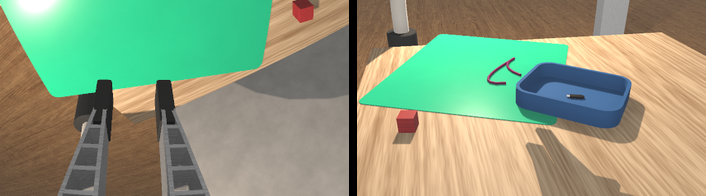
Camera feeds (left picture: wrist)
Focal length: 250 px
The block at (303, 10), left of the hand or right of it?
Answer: Right
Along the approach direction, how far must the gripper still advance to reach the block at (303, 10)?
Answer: About 240 millimeters
